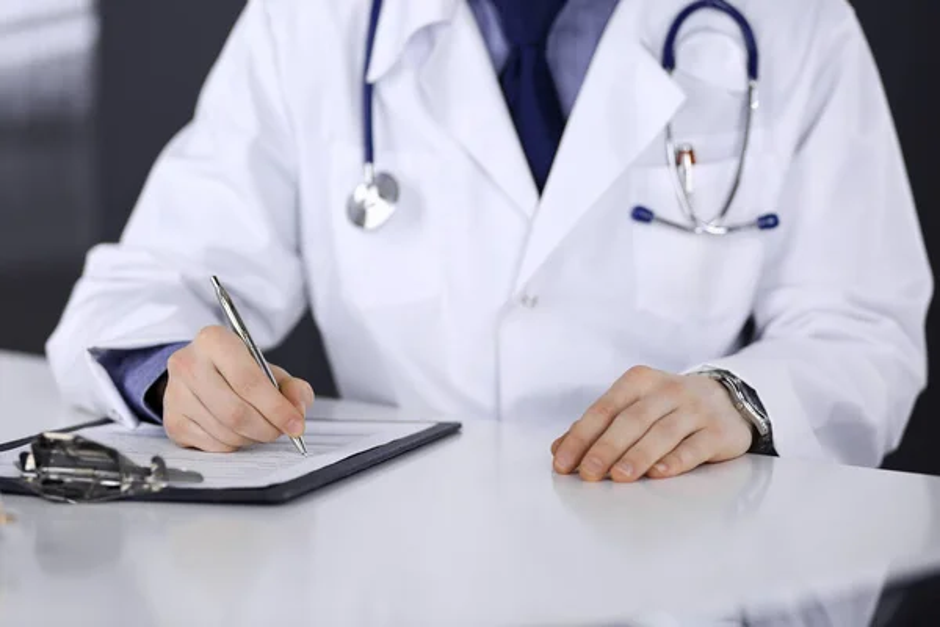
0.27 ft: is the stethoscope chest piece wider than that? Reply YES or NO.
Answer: NO
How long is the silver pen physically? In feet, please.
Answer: roughly 0.4 ft
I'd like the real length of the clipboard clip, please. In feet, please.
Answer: roughly 0.3 ft
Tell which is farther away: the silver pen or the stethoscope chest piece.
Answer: the stethoscope chest piece
